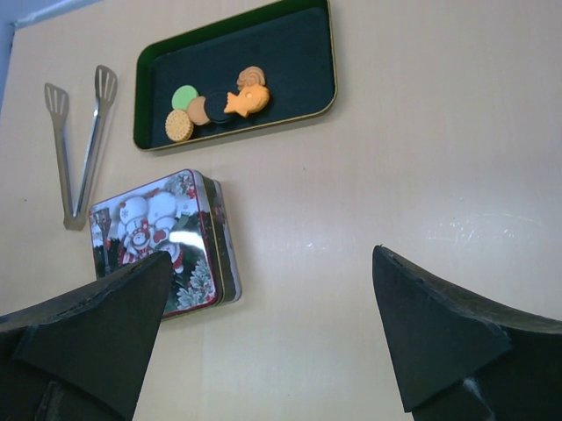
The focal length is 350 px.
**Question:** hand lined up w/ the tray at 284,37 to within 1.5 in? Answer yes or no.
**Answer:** no

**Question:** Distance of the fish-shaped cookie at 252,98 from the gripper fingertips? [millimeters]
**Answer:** 362 mm

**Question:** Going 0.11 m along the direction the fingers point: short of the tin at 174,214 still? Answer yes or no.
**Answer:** yes

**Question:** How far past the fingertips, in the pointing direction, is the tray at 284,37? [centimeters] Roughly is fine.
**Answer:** 42 cm

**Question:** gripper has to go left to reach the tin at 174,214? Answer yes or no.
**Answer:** yes

